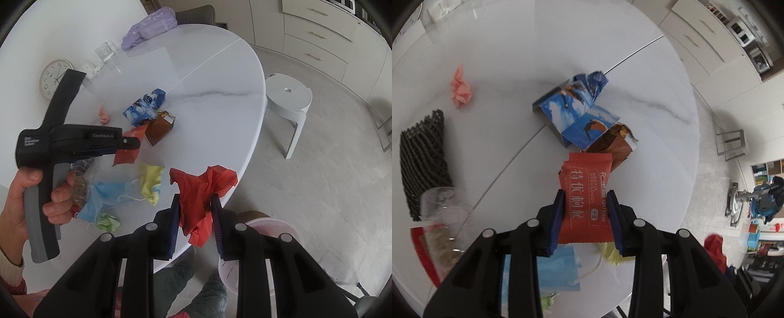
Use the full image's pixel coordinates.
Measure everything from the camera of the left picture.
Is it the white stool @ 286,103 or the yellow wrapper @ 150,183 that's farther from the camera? The white stool, by depth.
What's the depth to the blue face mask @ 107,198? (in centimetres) 22.2 centimetres from the camera.
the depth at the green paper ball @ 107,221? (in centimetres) 21.3 centimetres, roughly.
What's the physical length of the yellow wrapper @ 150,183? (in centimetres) Best guess, 5.5 centimetres.
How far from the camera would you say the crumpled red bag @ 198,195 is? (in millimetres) Depth: 109 millimetres.
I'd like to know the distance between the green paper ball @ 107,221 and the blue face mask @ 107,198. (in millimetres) They're about 41 millimetres apart.
